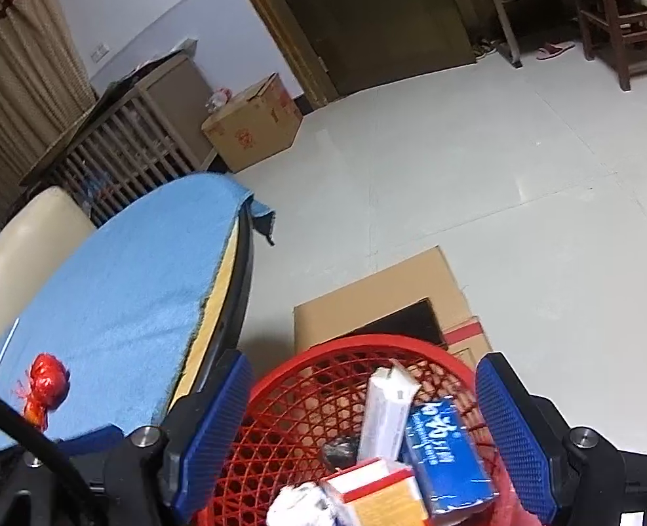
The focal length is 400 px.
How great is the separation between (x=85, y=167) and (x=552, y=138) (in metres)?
2.585

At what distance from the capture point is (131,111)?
6.435ft

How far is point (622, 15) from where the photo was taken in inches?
39.91

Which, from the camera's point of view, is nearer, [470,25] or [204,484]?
[204,484]

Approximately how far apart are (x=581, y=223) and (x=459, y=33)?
1531 mm

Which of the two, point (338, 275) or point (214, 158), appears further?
point (214, 158)

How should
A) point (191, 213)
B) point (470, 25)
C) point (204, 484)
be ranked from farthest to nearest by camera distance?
point (470, 25), point (191, 213), point (204, 484)

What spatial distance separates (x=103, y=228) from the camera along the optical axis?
84.7 cm

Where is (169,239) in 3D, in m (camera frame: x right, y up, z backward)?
(-0.224, 0.033, -0.555)

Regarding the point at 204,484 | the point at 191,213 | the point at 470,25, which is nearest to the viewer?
the point at 204,484

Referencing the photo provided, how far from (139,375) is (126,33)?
2819mm

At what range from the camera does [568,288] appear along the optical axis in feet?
2.707

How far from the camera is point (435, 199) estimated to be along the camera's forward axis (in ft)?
4.300

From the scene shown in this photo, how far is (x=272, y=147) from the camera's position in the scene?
2308mm

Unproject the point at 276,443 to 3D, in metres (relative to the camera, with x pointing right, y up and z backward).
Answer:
(-0.045, -0.164, -0.342)

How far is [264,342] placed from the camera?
4.130 ft

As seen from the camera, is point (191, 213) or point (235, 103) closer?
point (191, 213)

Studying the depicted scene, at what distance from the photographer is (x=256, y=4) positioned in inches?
82.29

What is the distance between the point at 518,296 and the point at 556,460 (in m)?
0.930

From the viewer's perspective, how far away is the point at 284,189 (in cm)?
195.0

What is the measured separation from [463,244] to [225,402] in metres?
1.099

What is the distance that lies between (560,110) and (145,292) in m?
1.522

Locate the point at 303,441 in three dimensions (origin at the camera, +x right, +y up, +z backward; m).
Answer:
(-0.021, -0.168, -0.356)
